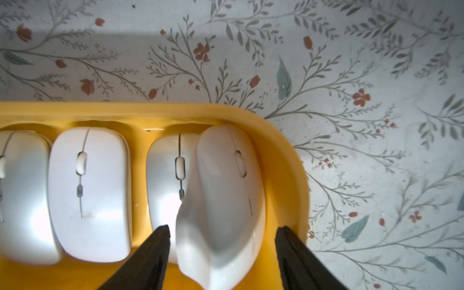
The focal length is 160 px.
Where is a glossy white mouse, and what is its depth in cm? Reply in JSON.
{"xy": [221, 215], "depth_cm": 9.6}
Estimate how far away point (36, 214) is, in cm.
12.3
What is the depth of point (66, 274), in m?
0.154
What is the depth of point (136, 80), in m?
0.135
